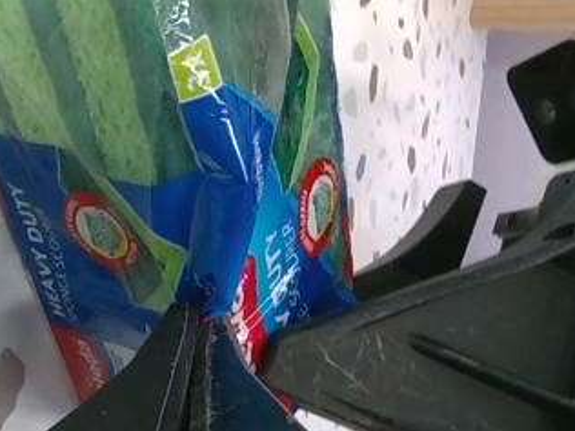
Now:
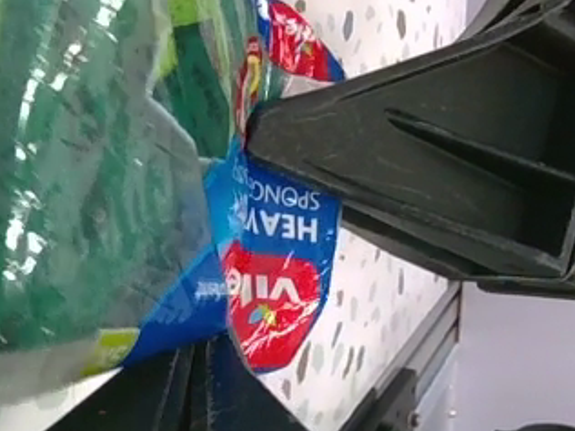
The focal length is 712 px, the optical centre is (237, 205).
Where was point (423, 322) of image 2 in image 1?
out of view
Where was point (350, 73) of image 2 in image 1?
[360, 210]
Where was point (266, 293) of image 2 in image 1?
out of view
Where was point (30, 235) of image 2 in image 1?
out of view
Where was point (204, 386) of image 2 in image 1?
on the gripper
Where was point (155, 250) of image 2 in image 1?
out of view
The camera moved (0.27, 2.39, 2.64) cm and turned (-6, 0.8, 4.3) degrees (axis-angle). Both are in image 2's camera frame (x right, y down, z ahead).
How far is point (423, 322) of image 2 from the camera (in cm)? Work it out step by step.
Same point in image 1: out of view, so can't triangulate
Estimated depth ≈ 57.5 cm
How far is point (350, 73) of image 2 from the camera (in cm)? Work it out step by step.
Same point in image 1: (360, 210)
Lens distortion: small
Without the rotation = (360, 210) rotated by (6, -0.8, -4.3) degrees = (348, 126)
Parallax in y = 126 - 73 = 53 px
Pixels from centre = 126 - 205 = -79 px
Depth = (focal length * move down - pixels from centre * move ahead) / parallax = (712 * 2.39 - (-79) * 2.64) / 53 = (1701.68 - (-208.56)) / 53 = 1910.24 / 53 = 36.0 cm
